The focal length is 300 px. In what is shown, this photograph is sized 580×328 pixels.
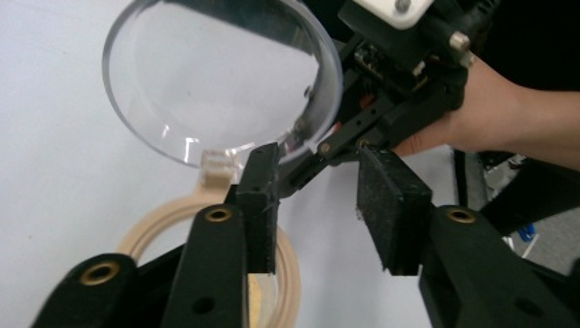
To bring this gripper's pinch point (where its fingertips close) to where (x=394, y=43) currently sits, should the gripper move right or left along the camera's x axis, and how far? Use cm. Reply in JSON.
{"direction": "right", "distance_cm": 4.0}

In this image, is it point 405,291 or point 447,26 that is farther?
point 405,291

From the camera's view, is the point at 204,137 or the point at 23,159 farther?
the point at 23,159

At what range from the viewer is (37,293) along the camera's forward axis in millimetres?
178

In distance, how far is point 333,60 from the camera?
10.1 cm

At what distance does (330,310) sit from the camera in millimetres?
219

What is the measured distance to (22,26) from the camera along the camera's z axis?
26.6 cm

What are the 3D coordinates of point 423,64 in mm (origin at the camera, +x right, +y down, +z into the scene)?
(70, -52, 156)

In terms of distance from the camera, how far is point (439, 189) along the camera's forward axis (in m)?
0.30

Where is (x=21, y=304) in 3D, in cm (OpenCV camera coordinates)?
(-15.8, 8.2, 17.4)

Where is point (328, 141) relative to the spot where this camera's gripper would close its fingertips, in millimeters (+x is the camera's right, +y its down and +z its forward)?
(13, -15, 60)

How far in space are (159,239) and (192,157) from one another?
0.11 metres

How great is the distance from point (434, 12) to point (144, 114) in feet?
0.42

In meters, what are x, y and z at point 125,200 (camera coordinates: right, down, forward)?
(-0.121, 0.026, 0.217)

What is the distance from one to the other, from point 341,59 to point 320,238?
0.14m

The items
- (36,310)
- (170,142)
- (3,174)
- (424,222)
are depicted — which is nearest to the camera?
(424,222)

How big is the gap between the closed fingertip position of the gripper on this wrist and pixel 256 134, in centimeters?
3.8

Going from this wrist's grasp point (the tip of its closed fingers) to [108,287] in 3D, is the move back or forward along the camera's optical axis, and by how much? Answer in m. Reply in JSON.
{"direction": "back", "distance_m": 0.059}

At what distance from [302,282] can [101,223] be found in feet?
0.49

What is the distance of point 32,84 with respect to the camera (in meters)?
0.24

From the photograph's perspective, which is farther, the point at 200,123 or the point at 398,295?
the point at 398,295

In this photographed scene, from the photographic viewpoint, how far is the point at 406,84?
15.9 centimetres

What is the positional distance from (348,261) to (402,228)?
0.18 metres

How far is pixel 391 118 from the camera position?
158 mm

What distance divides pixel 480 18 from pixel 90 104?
0.912 ft

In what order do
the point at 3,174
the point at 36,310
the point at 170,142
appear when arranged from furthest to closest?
the point at 3,174, the point at 36,310, the point at 170,142

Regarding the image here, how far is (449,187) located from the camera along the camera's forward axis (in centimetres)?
30.6
